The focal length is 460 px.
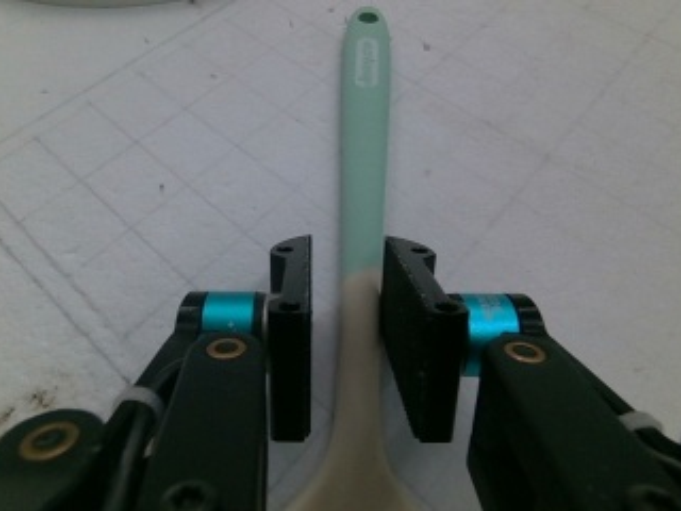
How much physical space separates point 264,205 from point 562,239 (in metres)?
0.080

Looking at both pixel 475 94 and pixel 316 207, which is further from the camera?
pixel 475 94

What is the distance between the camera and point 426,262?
0.296ft

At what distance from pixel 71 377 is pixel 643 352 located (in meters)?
0.130

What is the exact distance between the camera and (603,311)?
0.117 m

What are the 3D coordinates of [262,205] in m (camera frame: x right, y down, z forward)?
(-0.021, -0.014, 0.124)

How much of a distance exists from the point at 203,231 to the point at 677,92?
160 mm

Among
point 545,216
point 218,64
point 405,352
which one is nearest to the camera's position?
point 405,352

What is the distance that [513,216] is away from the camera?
12.9 cm

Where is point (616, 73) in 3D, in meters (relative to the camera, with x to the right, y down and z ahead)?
(0.093, -0.062, 0.164)

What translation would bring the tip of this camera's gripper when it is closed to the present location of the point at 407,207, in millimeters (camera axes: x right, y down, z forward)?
(17, -19, 14)

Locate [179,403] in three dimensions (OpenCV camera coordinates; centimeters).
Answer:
(-2.0, 1.9, 5.7)

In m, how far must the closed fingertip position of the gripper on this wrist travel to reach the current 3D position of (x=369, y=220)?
0.018

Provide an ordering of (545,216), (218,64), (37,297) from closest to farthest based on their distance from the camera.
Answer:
(37,297)
(545,216)
(218,64)

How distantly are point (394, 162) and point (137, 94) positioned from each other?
3.32 inches

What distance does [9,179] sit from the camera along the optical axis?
12.1 cm

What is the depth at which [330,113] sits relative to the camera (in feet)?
0.470

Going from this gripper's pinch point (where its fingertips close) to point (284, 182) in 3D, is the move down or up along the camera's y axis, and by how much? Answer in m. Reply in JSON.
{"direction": "up", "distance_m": 0.027}

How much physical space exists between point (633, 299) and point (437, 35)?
0.108 meters

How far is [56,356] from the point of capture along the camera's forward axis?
9.7 cm

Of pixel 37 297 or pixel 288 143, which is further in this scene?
pixel 288 143

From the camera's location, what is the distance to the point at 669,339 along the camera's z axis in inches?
4.52

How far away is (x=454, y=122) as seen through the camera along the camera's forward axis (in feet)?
0.476

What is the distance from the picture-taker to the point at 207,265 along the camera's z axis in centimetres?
11.3

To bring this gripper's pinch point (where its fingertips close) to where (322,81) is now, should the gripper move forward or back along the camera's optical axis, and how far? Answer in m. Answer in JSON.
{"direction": "forward", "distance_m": 0.038}

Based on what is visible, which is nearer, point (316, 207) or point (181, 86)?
point (316, 207)

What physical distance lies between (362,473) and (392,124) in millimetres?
98
